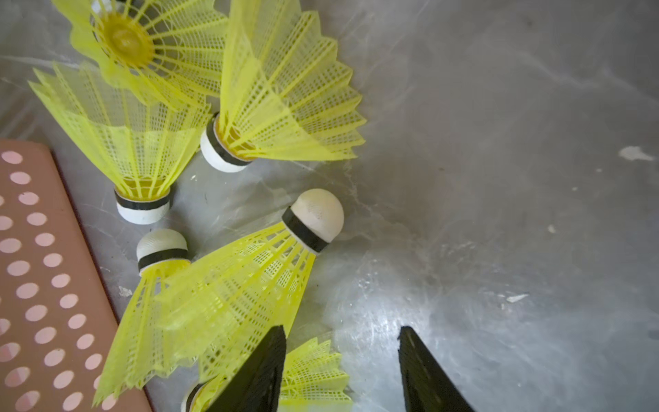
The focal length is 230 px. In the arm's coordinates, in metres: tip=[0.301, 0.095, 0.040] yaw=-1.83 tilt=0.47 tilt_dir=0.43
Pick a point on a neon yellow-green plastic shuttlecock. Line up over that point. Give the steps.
Neon yellow-green plastic shuttlecock: pixel (236, 294)
Spot straight below the gripper: (357, 299)
Gap right in the image ≈ -0.046 m
Gap up in the image ≈ 0.013 m
Image right, in the arm's axes = (cos(yaw), sin(yaw)) = (cos(-1.83), sin(-1.83)) = (-0.256, -0.967)
Image up, in the arm's axes = (-sin(yaw), cos(yaw)) = (0.967, -0.256)
Move = gap right × image right + gap up × image up = -0.046 × (-0.256, -0.967) + 0.013 × (0.967, -0.256) = (0.024, 0.041) m
Goal = tip + move = (0.301, 0.095) + (0.024, 0.041) = (0.325, 0.136) m
Distance to move = √(0.024² + 0.041²) = 0.048 m
Already lined up (within 0.02 m)? 0.048 ≥ 0.02, so no
